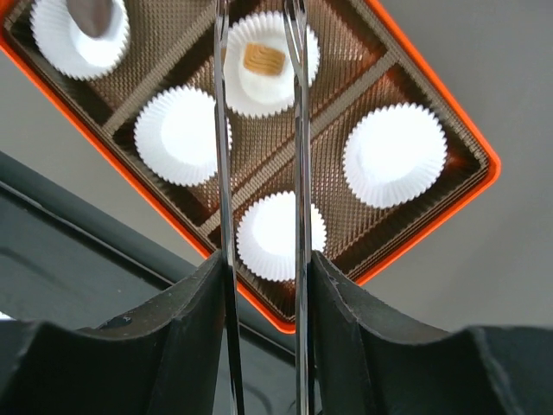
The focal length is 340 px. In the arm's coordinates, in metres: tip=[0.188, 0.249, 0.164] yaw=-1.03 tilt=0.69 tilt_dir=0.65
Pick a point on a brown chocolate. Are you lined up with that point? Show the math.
Brown chocolate: at (91, 15)
Spot straight below the gripper: (283, 207)
Gap right in the image: about -0.145 m
Gap up in the image: about 0.142 m
Image right, in the arm's axes = (cos(yaw), sin(yaw)) = (cos(-1.03), sin(-1.03)) = (0.515, -0.857)
Image up, in the arm's axes = (-sin(yaw), cos(yaw)) = (0.857, 0.515)
Move = gap right * image right + gap up * image up = -0.145 * (0.515, -0.857) + 0.142 * (0.857, 0.515) = (0.047, 0.197) m
Target = tip + move = (0.188, 0.249) + (0.047, 0.197) = (0.235, 0.446) m
Distance to move = sqrt(0.047^2 + 0.197^2) = 0.203 m
Lined up (within 0.02 m)? 0.203 >= 0.02, so no
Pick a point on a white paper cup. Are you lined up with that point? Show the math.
White paper cup: at (396, 149)
Spot straight below the gripper: (283, 207)
Gap right in the image: about 0.083 m
Gap up in the image: about 0.046 m
Image right, in the arm's axes = (cos(yaw), sin(yaw)) = (cos(-1.03), sin(-1.03)) = (0.515, -0.857)
Image up, in the arm's axes = (-sin(yaw), cos(yaw)) = (0.857, 0.515)
Move = gap right * image right + gap up * image up = 0.083 * (0.515, -0.857) + 0.046 * (0.857, 0.515) = (0.082, -0.047) m
Target = tip + move = (0.188, 0.249) + (0.082, -0.047) = (0.270, 0.202) m
Distance to move = sqrt(0.082^2 + (-0.047)^2) = 0.095 m
Lined up (within 0.02 m)? 0.095 >= 0.02, so no
